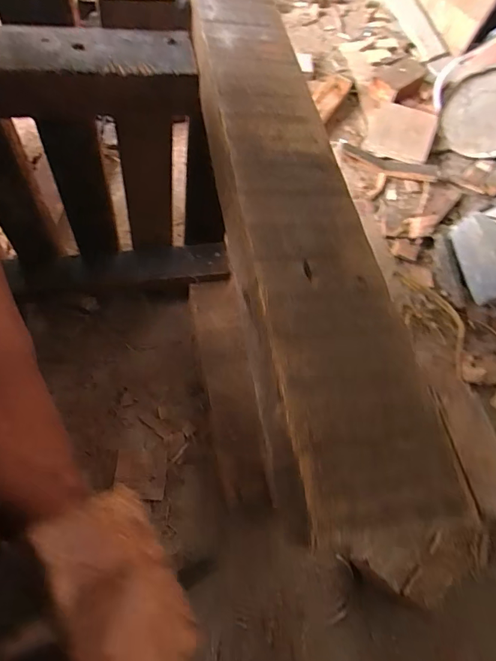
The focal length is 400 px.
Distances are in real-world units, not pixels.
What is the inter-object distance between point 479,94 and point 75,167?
698 mm

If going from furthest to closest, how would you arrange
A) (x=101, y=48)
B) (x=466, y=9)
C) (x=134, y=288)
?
(x=466, y=9) > (x=134, y=288) > (x=101, y=48)

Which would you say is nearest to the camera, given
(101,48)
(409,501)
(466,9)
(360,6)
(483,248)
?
(409,501)

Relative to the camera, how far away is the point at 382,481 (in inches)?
5.75

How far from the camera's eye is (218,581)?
0.45 m

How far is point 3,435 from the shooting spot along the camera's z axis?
17.5 cm

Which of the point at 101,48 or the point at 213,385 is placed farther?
the point at 213,385

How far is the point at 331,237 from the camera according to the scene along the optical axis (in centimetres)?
19.5

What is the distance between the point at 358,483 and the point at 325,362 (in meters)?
0.05

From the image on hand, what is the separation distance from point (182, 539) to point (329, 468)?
38.9cm

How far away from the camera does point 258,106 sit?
0.757ft

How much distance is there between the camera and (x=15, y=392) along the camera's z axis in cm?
18.6

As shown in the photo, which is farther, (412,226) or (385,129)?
(385,129)

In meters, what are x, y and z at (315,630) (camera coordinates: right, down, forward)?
(0.069, 0.318, 0.444)

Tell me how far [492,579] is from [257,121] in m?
0.56

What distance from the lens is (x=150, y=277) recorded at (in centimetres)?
54.2

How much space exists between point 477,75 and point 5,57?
2.416 ft

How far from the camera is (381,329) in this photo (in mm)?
179

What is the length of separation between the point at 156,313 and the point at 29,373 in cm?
37.6

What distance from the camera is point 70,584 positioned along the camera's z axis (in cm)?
10.7

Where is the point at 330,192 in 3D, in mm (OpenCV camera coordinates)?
(42, -72, 209)

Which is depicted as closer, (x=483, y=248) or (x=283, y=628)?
(x=283, y=628)

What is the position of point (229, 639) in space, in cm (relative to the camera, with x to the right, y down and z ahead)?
(-2.2, 32.7, 43.4)
